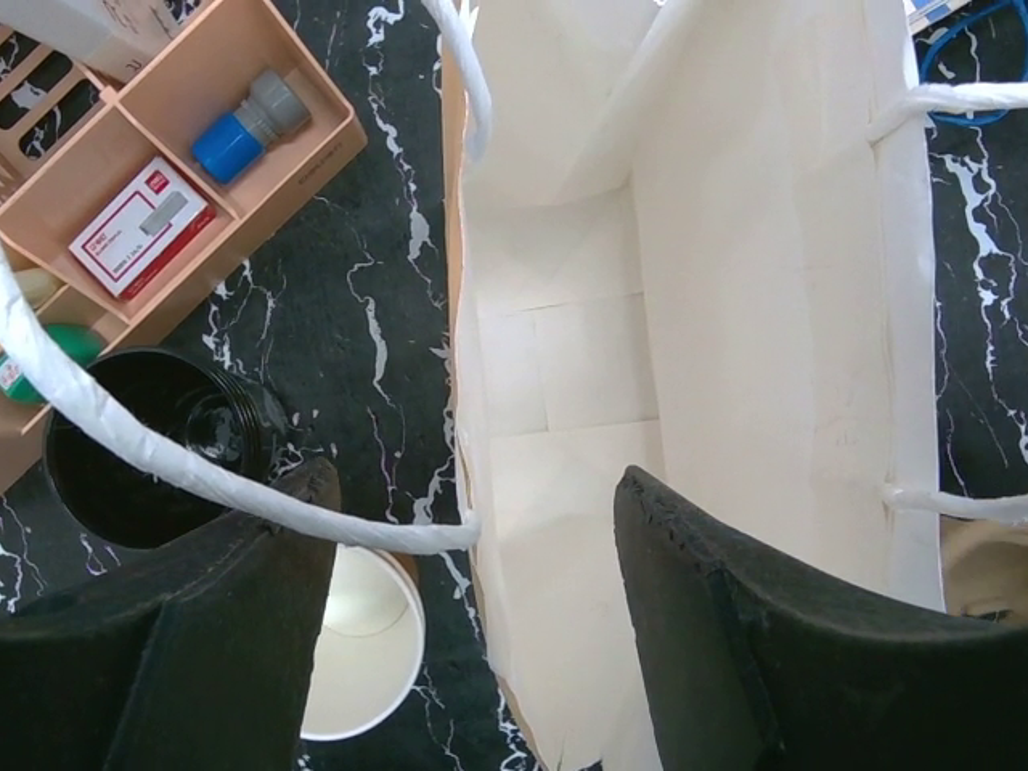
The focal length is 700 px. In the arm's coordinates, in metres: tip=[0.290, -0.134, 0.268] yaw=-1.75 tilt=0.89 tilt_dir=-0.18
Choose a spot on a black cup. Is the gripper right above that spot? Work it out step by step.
Black cup: pixel (108, 505)
Going straight down, the gripper lands at: (480, 426)
Offset right in the picture ~ -0.169 m
Offset up in the picture ~ -0.033 m
Picture right, in the arm's axes = (cos(yaw), sin(yaw)) = (cos(-1.75), sin(-1.75)) = (-0.178, -0.984)
Picture up, in the arm's axes = (-sin(yaw), cos(yaw)) = (0.984, -0.178)
Move = offset right * picture right + offset up * picture up = -0.169 * (-0.178, -0.984) + (-0.033) * (0.984, -0.178) = (-0.002, 0.172) m
New position = tip + move = (0.290, -0.134) + (-0.002, 0.172) = (0.288, 0.038) m
Length of the move = sqrt((-0.002)**2 + 0.172**2) = 0.172 m
Lined up (within 0.02 m)? 0.172 >= 0.02, so no
